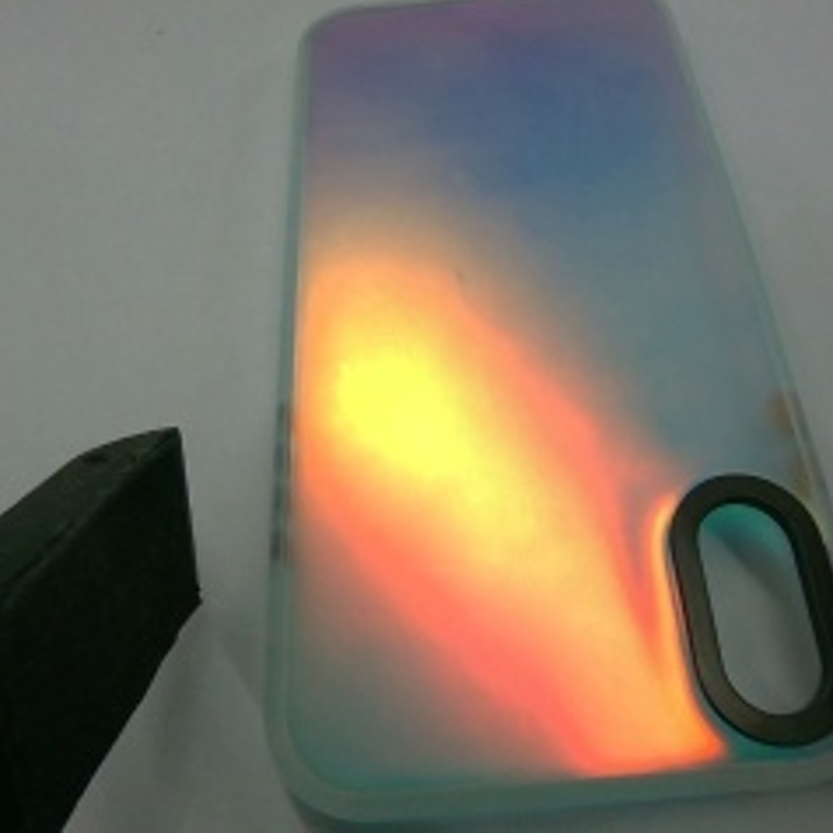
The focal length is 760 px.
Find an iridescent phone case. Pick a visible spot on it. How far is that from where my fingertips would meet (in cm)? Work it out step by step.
Where the fingertips would meet: pixel (520, 456), depth ≈ 11.2 cm
Iridescent phone case: pixel (547, 439), depth ≈ 11.7 cm
Forward = object depth - fingertip depth = 11.7 - 11.2 = 0.5 cm
Right of the fingertips ≈ 0.5 cm
Down from the fingertips ≈ -0.2 cm
Total distance = sqrt(forward^2 + right^2 + down^2) = sqrt(0.5^2 + 0.5^2 + (-0.2)^2) = 0.7 cm
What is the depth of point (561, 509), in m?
0.111
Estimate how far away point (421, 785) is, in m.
0.096
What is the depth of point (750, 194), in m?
0.141
